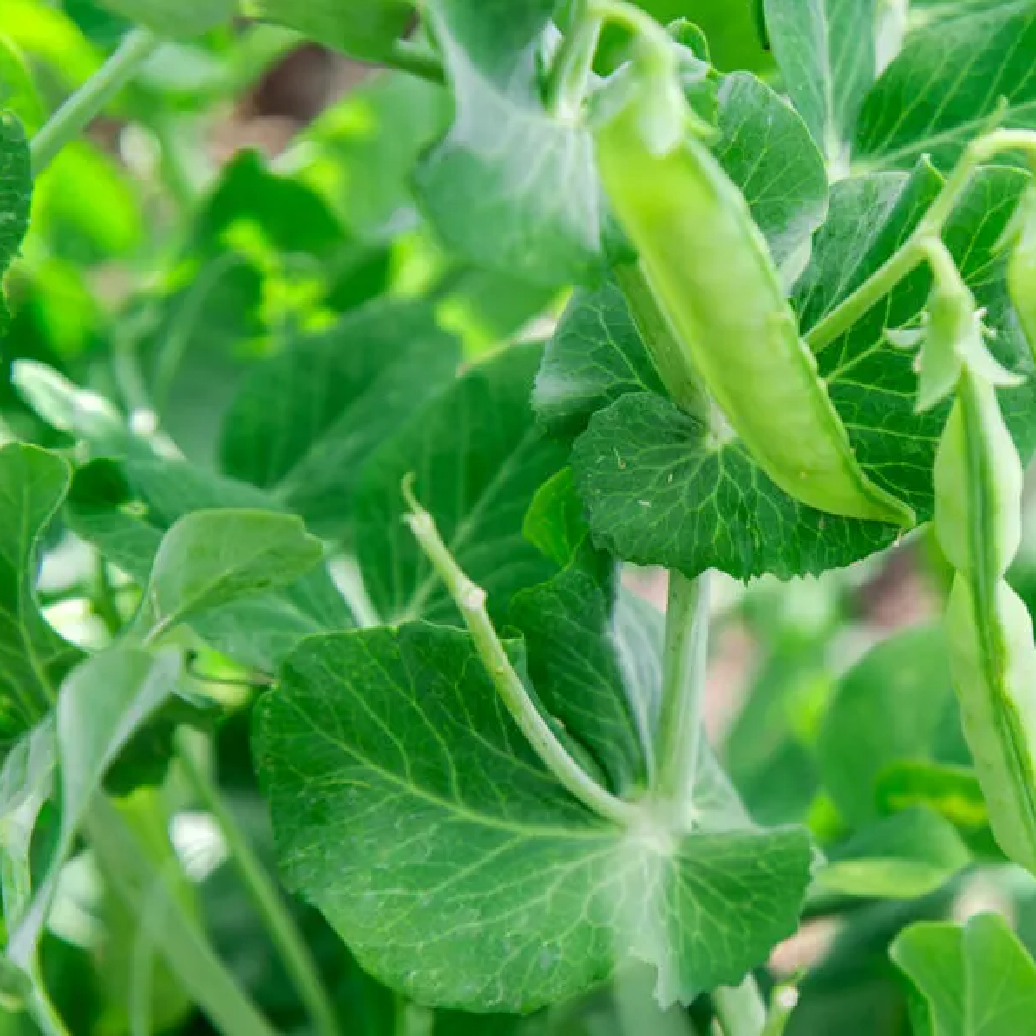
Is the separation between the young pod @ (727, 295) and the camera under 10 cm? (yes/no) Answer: no
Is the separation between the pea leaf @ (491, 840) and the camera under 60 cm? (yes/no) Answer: yes
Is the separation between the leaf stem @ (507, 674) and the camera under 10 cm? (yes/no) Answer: no
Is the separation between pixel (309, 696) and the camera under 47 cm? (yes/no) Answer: yes
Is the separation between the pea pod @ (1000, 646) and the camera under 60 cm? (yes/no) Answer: yes
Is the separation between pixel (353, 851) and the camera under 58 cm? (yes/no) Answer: yes
